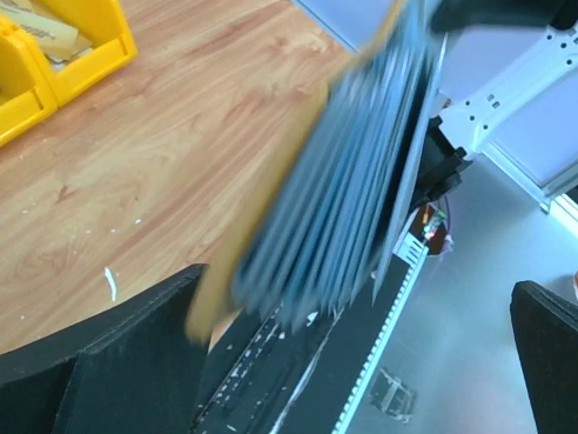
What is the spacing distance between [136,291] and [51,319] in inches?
2.88

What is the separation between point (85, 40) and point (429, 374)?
0.548 meters

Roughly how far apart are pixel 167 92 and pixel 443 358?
1.526 feet

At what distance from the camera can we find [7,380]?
0.076 metres

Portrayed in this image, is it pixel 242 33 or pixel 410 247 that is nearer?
pixel 410 247

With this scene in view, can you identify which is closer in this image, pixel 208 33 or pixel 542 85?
pixel 542 85

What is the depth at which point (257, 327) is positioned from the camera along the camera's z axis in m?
0.532

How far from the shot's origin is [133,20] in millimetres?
666

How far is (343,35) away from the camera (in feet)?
3.055

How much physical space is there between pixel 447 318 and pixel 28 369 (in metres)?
0.620

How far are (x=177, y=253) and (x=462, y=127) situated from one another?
339 millimetres

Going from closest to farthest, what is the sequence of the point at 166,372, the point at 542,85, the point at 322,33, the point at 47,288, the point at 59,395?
the point at 59,395 < the point at 166,372 < the point at 47,288 < the point at 542,85 < the point at 322,33

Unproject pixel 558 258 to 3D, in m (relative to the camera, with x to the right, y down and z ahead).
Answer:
(0.463, 0.071, 0.814)

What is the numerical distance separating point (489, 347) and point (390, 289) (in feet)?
0.542

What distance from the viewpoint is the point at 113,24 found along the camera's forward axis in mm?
577

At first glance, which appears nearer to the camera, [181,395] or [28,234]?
[181,395]

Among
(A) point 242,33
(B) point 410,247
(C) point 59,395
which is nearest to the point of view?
(C) point 59,395

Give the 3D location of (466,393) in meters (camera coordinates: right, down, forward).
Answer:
(0.218, 0.216, 0.596)

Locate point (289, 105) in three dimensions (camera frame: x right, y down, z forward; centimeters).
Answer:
(0.3, -15.5, 71.2)

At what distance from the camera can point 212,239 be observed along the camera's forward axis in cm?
56.0

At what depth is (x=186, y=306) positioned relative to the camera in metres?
0.128

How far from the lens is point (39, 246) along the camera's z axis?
48.5 cm

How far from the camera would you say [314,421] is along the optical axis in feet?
1.646
